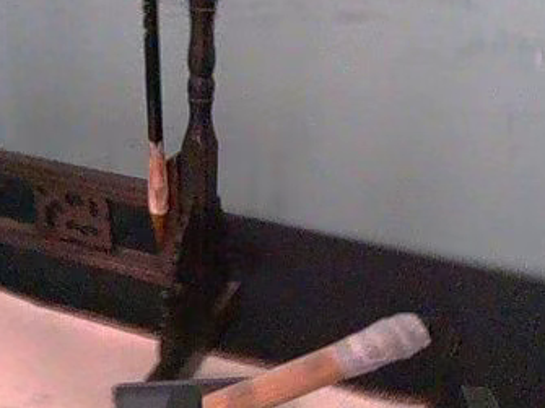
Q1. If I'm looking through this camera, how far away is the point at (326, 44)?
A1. 0.430 meters

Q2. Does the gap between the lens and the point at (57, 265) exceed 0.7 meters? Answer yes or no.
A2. No

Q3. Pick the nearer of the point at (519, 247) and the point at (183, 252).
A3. The point at (183, 252)

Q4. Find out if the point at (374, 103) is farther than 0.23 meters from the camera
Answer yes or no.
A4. Yes

